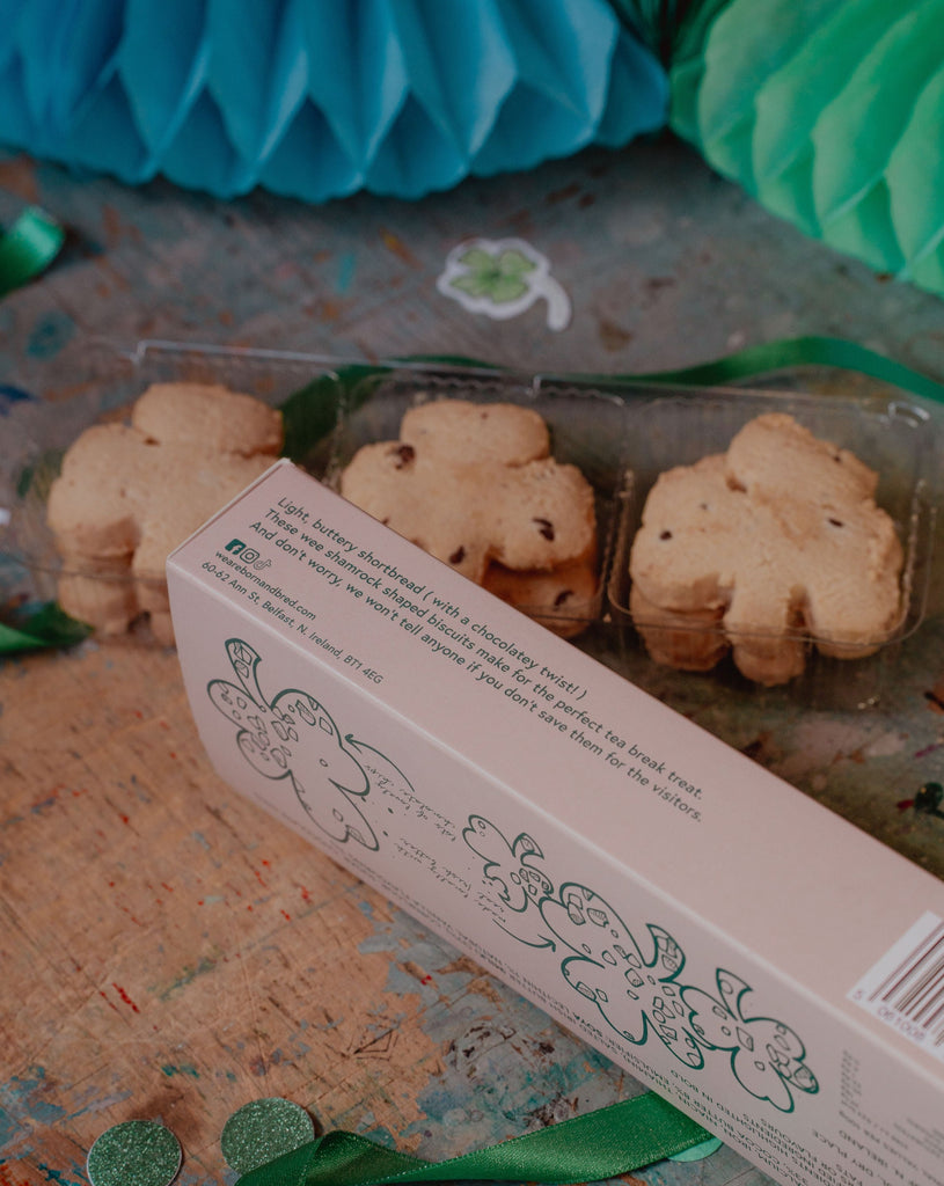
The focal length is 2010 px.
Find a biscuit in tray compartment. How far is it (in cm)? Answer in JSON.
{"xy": [765, 557], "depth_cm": 45.6}
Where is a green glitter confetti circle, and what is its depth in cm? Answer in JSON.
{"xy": [263, 1133], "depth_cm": 42.5}
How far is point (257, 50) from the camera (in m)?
0.53
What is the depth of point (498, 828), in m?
0.39
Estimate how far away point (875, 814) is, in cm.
46.3
